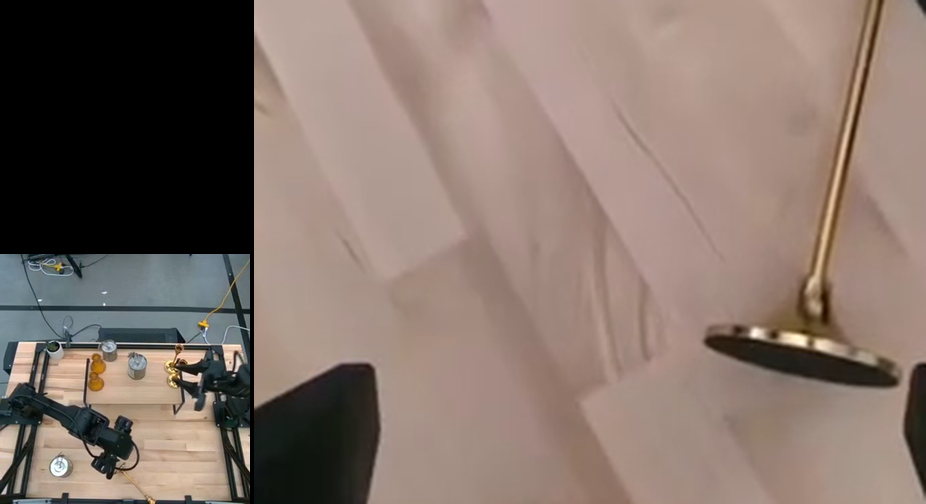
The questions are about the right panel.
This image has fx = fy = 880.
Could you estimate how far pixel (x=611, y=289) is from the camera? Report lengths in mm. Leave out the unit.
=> 347
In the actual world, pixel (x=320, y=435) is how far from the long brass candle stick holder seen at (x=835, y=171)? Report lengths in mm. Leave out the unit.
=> 282
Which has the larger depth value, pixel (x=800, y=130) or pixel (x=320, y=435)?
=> pixel (x=800, y=130)
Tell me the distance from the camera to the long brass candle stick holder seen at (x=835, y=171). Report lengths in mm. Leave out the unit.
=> 337
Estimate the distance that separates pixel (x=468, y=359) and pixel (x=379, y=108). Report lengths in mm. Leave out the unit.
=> 112
